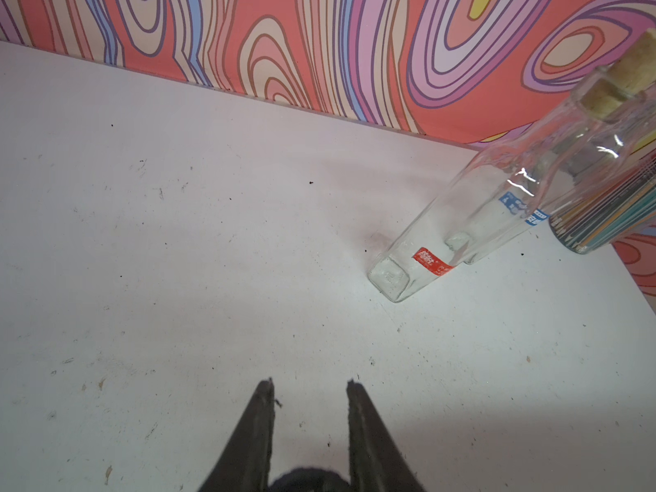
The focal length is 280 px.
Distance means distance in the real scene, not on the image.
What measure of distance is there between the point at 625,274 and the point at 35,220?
2.909 feet

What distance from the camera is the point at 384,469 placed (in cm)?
5.9

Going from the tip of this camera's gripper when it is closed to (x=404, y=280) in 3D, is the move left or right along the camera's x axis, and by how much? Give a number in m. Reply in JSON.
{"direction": "right", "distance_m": 0.091}

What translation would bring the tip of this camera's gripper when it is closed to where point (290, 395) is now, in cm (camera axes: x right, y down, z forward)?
(-3.0, 8.7, 17.2)

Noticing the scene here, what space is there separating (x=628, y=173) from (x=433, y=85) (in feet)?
1.06

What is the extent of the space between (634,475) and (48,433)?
601 millimetres

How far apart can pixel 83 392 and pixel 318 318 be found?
8.64 inches

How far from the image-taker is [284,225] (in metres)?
0.36

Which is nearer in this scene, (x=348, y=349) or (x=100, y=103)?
(x=348, y=349)

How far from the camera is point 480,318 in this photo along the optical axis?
38.9 centimetres

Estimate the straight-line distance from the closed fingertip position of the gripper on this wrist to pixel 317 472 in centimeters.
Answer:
20.4

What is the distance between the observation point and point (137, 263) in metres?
0.28

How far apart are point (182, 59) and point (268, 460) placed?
53.2cm

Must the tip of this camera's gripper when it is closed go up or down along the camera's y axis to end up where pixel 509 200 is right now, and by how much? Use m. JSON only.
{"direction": "up", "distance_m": 0.080}

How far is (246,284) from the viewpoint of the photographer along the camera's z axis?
0.30 meters

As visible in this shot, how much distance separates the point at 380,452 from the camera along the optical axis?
0.06 metres

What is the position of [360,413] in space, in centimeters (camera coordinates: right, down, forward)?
(0.9, 4.4, 7.8)

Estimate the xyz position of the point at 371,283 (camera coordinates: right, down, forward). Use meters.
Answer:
(0.054, 0.044, 0.359)

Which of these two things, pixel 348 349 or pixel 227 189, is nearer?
pixel 348 349

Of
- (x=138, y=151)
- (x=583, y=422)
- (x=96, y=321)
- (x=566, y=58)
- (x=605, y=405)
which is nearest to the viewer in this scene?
(x=96, y=321)

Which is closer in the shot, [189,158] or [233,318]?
[233,318]

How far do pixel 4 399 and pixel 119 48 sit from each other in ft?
1.49

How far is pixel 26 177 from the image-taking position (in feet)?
0.91

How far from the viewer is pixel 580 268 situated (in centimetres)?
50.8

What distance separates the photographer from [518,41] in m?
0.47

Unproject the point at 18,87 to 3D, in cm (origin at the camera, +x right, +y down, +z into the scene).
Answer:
(-40.4, -19.2, 32.4)

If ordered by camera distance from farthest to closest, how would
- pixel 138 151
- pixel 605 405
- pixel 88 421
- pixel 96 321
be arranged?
pixel 605 405 > pixel 138 151 > pixel 96 321 > pixel 88 421
